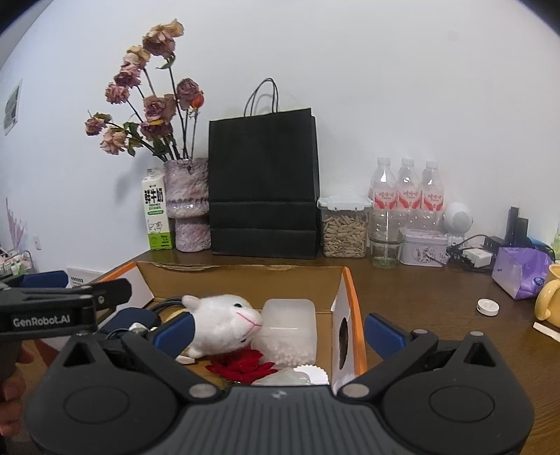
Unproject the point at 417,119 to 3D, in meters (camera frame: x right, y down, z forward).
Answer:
(0.341, -0.331, 0.525)

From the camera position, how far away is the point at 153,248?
69.5 centimetres

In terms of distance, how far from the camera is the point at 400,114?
533 mm

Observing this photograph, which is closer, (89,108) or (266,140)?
(266,140)

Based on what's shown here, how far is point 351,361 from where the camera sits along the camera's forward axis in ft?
0.605

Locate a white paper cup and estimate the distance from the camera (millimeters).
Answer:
[312,373], 192 millimeters

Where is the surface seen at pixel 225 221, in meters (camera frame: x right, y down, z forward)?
(-0.133, -0.072, 0.606)

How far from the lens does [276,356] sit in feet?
0.779

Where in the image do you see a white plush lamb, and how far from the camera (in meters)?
[224,324], 0.191 meters

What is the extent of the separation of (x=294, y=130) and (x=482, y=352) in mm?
529

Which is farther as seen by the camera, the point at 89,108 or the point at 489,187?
the point at 89,108

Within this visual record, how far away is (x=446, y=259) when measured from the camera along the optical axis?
0.483 metres

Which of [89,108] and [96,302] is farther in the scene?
[89,108]

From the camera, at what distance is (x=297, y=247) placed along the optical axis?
1.895 ft

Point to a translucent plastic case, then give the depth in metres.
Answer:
[289, 329], 0.254 metres

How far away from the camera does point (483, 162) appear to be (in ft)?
1.663

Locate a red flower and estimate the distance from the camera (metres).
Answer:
(245,368), 0.208 metres

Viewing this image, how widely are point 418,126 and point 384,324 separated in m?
0.619

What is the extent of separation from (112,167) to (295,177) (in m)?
0.709

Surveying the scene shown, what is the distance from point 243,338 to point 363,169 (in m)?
0.543

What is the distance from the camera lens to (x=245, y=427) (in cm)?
4.4
